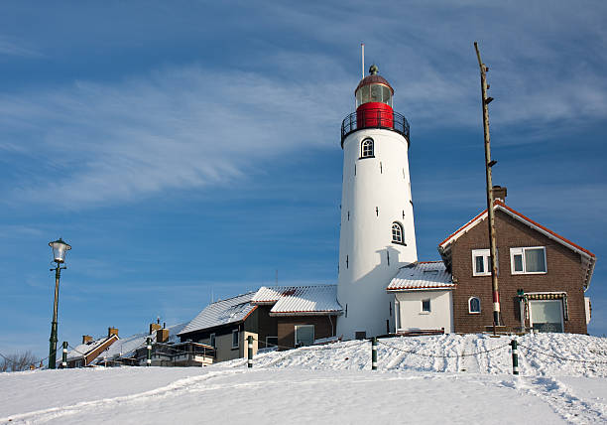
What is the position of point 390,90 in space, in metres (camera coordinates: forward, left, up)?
(44.22, -5.66, 7.93)

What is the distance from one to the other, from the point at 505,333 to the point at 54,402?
22097 mm

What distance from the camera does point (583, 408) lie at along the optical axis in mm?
12469

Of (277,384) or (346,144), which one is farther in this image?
(346,144)

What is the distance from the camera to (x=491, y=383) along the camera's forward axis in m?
15.5

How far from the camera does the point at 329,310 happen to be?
133 ft

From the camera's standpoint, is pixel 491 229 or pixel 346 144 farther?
pixel 346 144

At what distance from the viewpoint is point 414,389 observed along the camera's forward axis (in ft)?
47.8

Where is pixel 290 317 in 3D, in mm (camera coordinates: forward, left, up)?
(41250, 815, -6367)

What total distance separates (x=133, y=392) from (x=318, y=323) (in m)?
26.7

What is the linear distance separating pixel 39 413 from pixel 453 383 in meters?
8.80

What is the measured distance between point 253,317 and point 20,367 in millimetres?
35790

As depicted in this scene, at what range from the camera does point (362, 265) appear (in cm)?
4025

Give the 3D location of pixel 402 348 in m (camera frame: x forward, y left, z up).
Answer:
(28.39, -4.13, -5.67)

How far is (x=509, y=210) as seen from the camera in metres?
35.1

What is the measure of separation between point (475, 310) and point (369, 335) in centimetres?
663

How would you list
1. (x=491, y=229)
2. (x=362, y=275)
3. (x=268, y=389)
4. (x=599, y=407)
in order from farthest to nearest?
(x=362, y=275)
(x=491, y=229)
(x=268, y=389)
(x=599, y=407)

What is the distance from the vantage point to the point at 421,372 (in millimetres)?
17969

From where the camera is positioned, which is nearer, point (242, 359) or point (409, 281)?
point (242, 359)

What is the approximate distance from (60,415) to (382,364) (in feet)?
46.7

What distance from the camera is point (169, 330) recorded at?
55.3 m

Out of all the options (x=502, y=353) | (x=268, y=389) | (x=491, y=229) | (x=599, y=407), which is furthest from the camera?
(x=491, y=229)

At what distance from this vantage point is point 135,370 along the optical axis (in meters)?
19.9
